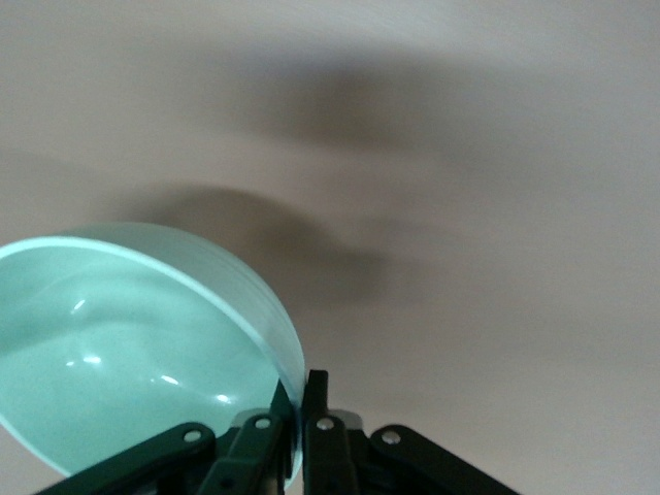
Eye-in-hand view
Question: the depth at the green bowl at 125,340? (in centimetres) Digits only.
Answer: 18.2

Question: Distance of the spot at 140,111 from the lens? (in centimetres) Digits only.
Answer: 18.9

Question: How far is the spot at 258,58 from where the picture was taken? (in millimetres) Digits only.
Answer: 174

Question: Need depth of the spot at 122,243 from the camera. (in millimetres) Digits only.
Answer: 119

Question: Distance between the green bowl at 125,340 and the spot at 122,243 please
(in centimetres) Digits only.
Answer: 8.3

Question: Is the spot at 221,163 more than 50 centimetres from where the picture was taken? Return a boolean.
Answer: false

